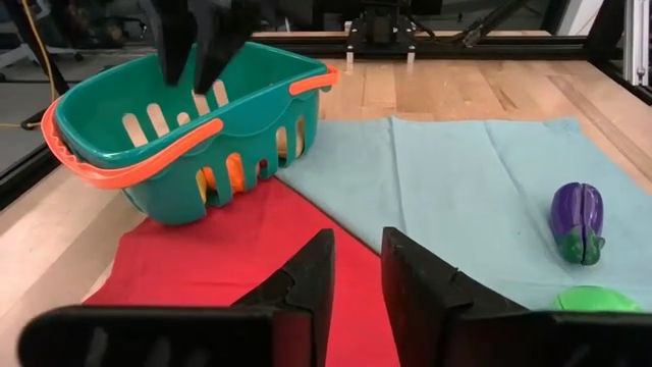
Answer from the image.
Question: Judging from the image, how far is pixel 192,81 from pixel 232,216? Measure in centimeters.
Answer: 17.5 centimetres.

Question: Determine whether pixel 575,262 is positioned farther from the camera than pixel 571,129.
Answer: No.

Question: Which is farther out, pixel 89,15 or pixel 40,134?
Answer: Pixel 89,15.

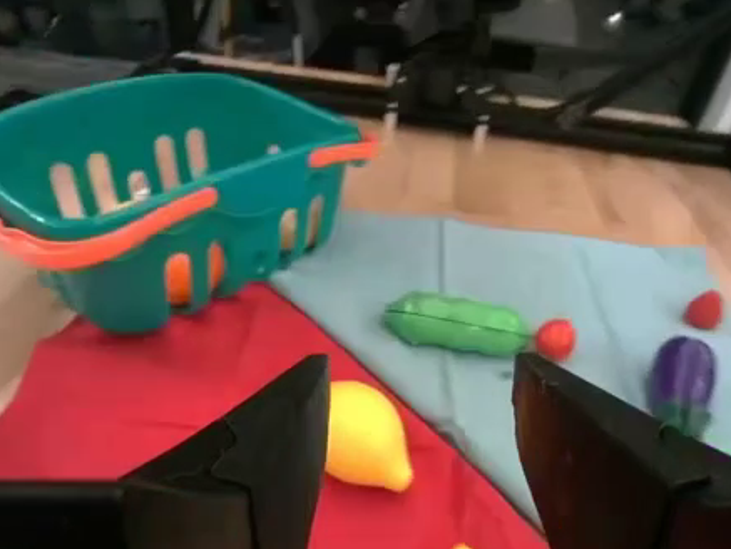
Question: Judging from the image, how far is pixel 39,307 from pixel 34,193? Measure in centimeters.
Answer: 7.3 centimetres.

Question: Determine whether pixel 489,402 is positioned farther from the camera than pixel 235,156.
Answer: No.

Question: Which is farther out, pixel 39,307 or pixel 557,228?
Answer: Pixel 557,228.

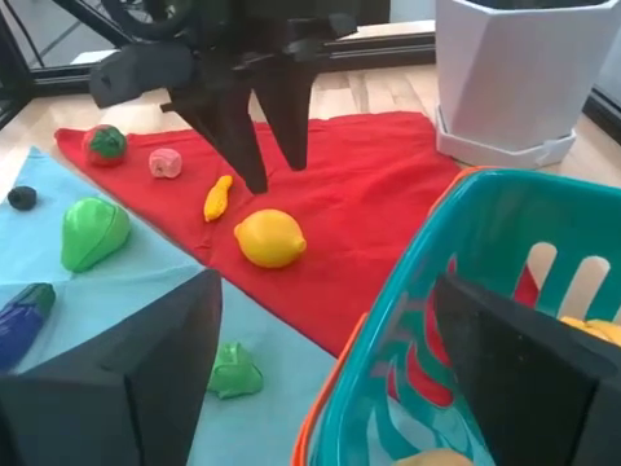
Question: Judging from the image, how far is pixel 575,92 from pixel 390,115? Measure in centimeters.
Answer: 18.6 centimetres.

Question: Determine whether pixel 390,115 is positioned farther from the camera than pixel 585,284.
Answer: Yes.

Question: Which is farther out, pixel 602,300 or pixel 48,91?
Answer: Pixel 48,91.

